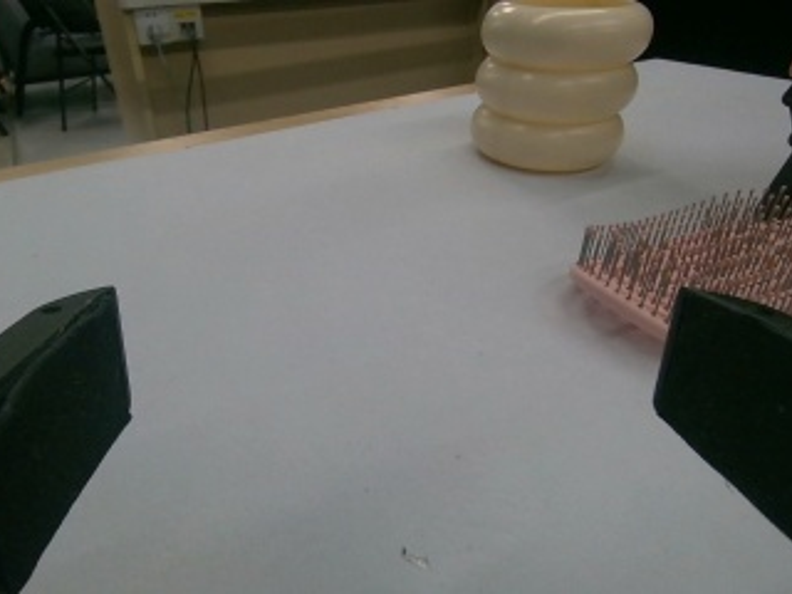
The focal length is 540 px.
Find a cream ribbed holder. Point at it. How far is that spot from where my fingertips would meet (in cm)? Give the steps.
Where the fingertips would meet: at (382, 327), depth ~ 11.2 cm
Cream ribbed holder: at (565, 45), depth ~ 31.1 cm
Ahead = object depth - fingertip depth = 31.1 - 11.2 = 19.9 cm
Right of the fingertips ~ 12.6 cm
Down from the fingertips ~ -15.3 cm
Straight-line distance = sqrt(ahead**2 + right**2 + down**2) = sqrt(19.9**2 + 12.6**2 + (-15.3)**2) = 28.1 cm
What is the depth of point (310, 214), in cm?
31.9
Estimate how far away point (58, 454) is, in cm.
7.1
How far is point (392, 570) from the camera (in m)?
0.14
